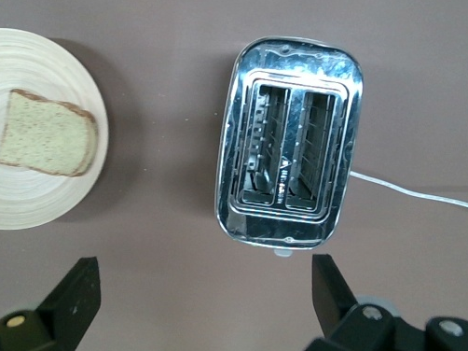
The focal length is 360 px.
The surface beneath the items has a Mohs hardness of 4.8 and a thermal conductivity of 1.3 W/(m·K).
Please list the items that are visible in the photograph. A slice of bread on a white plate, a silver toaster with a white cord, and two black gripper fingers are visible.
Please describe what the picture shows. The picture shows an overhead view of a silver two-slot toaster beside a plate with a slice of bread, with the black fingers of a gripper at the lower edge.
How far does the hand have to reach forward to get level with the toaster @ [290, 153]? 25.7 centimeters.
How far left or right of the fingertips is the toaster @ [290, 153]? Right 8.4 centimeters.
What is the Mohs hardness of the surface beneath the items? The surface has a Mohs hardness of 4.8.
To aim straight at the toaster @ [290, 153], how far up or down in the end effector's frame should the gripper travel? Up 0.3 centimeters.
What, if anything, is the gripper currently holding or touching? Nothing
